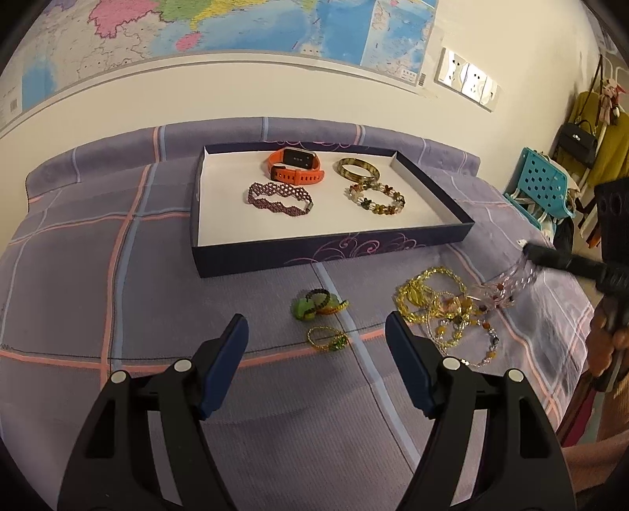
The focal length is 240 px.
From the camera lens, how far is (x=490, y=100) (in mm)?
414

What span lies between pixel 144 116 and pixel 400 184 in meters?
0.412

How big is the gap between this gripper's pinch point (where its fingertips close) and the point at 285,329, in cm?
3.2

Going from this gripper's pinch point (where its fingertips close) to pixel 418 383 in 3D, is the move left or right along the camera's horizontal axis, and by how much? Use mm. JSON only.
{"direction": "right", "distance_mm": 37}

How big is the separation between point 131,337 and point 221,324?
0.219 ft

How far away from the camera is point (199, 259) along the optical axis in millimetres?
151

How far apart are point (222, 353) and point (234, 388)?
55mm

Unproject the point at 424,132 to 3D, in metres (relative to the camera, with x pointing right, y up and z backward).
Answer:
(0.242, 0.270, -0.451)

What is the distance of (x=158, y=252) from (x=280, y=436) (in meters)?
0.166

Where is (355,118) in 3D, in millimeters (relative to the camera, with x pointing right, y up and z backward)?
(72, 247, -390)

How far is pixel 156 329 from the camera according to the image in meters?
0.128

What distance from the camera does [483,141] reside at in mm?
516

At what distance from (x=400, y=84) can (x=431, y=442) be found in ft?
1.651

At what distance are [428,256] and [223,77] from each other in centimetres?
36.7

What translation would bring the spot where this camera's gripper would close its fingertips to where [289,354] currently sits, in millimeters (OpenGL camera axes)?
(-16, -27, -9)

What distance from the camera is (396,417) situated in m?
0.119

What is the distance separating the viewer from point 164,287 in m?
0.151

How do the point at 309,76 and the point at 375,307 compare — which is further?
the point at 309,76

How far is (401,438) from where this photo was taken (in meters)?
0.108

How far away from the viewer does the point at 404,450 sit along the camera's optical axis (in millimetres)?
102

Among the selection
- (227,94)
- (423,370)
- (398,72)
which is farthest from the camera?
(398,72)

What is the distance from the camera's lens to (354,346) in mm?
152

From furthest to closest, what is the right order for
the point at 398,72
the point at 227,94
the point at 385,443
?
1. the point at 398,72
2. the point at 227,94
3. the point at 385,443

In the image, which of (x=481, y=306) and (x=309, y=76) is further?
(x=309, y=76)

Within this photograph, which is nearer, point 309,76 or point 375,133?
point 309,76

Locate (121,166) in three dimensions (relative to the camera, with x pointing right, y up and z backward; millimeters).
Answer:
(-298, 134, -263)

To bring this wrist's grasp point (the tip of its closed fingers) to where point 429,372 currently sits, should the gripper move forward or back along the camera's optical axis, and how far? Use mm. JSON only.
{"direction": "back", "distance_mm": 60}
